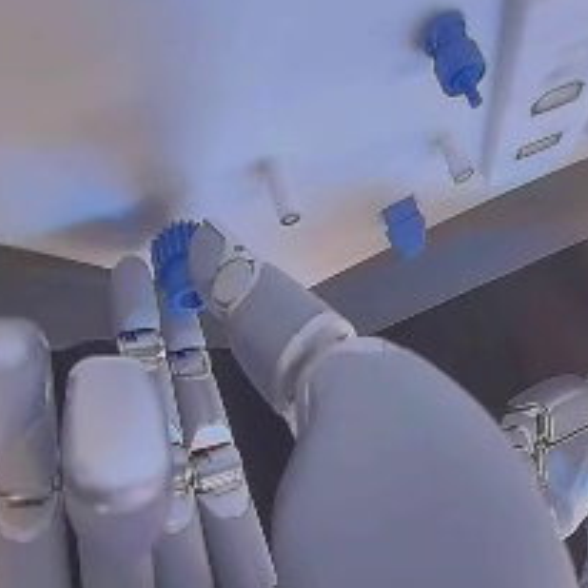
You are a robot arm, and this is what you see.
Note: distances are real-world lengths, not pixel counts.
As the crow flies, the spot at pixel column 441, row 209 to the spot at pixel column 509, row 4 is 14.5 centimeters.
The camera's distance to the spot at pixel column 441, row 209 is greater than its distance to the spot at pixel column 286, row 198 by 9.8 centimeters.
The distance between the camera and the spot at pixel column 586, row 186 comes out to 27.4 centimeters.
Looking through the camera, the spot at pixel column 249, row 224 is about 16.8 centimeters away.
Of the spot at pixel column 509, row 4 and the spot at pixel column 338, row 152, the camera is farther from the spot at pixel column 338, row 152.
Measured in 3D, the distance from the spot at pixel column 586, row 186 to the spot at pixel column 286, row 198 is 29.1 centimeters.
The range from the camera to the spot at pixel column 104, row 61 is 7.4 centimeters.
